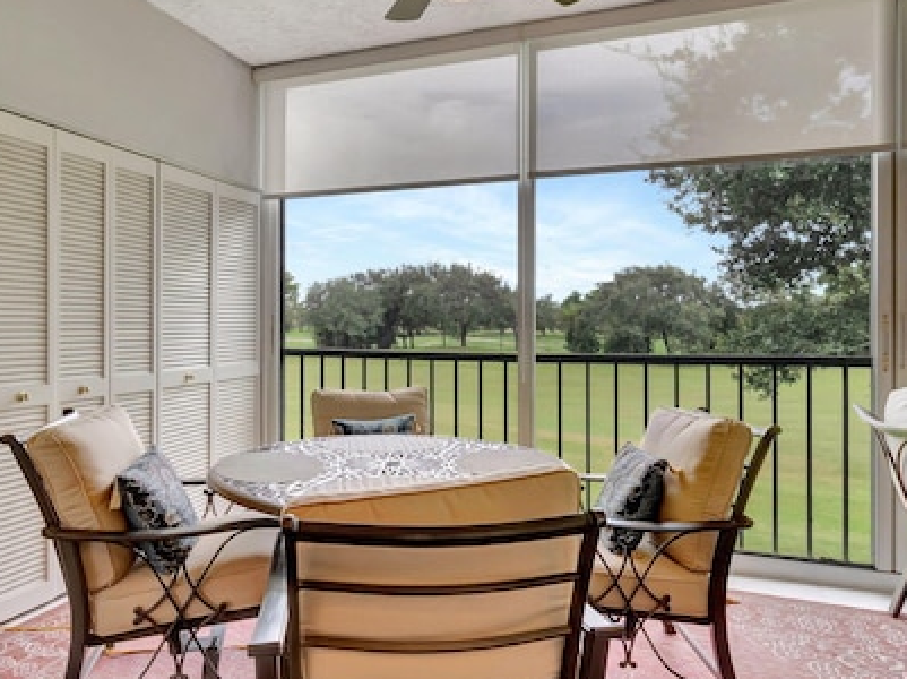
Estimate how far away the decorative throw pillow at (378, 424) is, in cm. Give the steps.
Endpoints: (333, 428), (415, 423)
Real size ~ 36.1 cm
Size in the image = sqrt((415 - 333)**2 + (428 - 423)**2) = 82 px
Focal length ~ 660 px
Depth = focal length * real size / size in the image = 660 * 36.1 / 82 = 290.6 cm
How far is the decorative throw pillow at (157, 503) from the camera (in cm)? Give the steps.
Endpoints: (138, 457), (181, 567)
Real size ~ 33.1 cm
Size in the image = sqrt((181 - 138)**2 + (567 - 457)**2) = 118 px
Depth = focal length * real size / size in the image = 660 * 33.1 / 118 = 185.1 cm
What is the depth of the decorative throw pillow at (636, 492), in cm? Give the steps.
Endpoints: (642, 449), (616, 554)
Real size ~ 31.9 cm
Size in the image = sqrt((642 - 616)**2 + (554 - 449)**2) = 108 px
Depth = focal length * real size / size in the image = 660 * 31.9 / 108 = 194.9 cm
